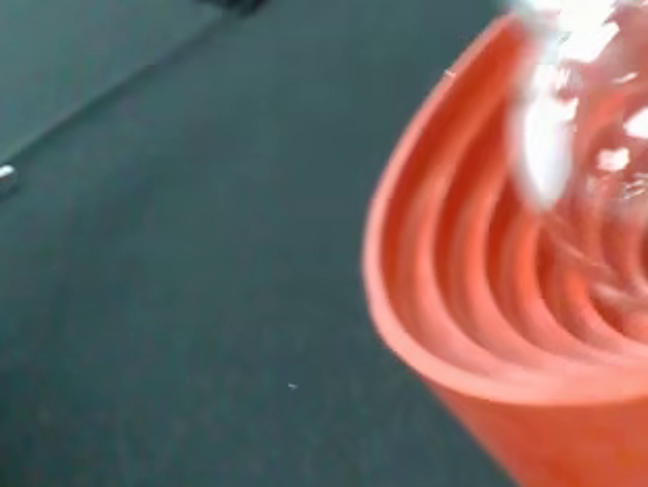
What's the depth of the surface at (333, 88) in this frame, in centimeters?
33.6
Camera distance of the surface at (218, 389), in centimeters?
26.6
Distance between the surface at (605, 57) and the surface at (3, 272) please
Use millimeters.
266
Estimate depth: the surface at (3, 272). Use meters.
0.381
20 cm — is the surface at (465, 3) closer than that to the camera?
No
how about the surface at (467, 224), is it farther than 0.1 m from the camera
Yes
